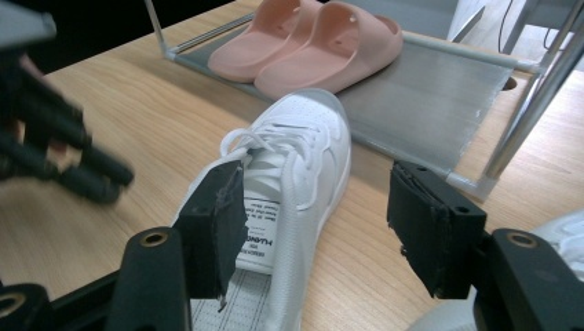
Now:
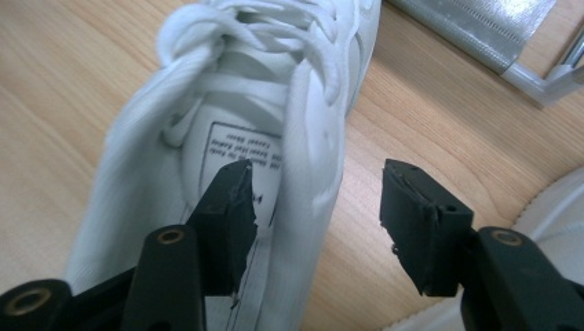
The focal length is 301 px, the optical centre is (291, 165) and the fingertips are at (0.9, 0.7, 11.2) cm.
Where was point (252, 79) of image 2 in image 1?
[268, 170]
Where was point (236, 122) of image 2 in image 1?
[257, 196]
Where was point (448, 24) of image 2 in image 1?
[400, 152]
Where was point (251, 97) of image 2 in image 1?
[266, 179]
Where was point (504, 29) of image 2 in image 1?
[440, 154]
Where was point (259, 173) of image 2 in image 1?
[271, 225]
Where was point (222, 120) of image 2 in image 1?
[249, 196]
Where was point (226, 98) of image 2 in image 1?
[252, 184]
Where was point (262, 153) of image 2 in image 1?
[273, 214]
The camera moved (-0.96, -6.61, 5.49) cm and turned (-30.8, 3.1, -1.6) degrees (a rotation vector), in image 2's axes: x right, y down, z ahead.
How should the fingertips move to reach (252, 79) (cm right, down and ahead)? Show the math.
In image 1: (268, 170)
Lens distortion: small
Without the rotation = (268, 170) rotated by (30.8, -3.1, 1.6) degrees = (249, -9)
Parallax in y = -9 − 79 = -88 px
Pixels from centre = -9 − 165 = -174 px
Depth = (focal length × move down − pixels from centre × move ahead) ÷ parallax = (301 × (-6.61) − (-174) × 5.49) ÷ (-88) = (-1989.61 − (-955.26)) ÷ (-88) = -1034.35 ÷ (-88) = 11.8 cm
Right of the camera = (x − centre x) × depth ÷ focal length = (252 − 291) × 11.8 ÷ 301 = -1.5 cm
Down from the camera = (y − centre y) × depth ÷ focal length = (79 − 165) × 11.8 ÷ 301 = -3.4 cm
Offset = (right, down, depth) − fingertips = (-1.5, -3.4, 11.8) − (0.9, 0.7, 11.2) = (-2.4, -4.1, 0.6) cm
Between the fingers? no
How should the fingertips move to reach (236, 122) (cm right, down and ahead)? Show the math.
In image 1: (257, 196)
Lens distortion: small
Without the rotation = (257, 196) rotated by (30.8, -3.1, 1.6) degrees = (237, 23)
Parallax in y = 23 − 122 = -99 px
Pixels from centre = 23 − 165 = -142 px
Depth = (focal length × move down − pixels from centre × move ahead) ÷ parallax = (301 × (-6.61) − (-142) × 5.49) ÷ (-99) = (-1989.61 − (-779.58)) ÷ (-99) = -1210.03 ÷ (-99) = 12.2 cm
Right of the camera = (x − centre x) × depth ÷ focal length = (236 − 291) × 12.2 ÷ 301 = -2.2 cm
Down from the camera = (y − centre y) × depth ÷ focal length = (122 − 165) × 12.2 ÷ 301 = -1.7 cm
Offset = (right, down, depth) − fingertips = (-2.2, -1.7, 12.2) − (0.9, 0.7, 11.2) = (-3.1, -2.4, 1.0) cm
Between the fingers? no
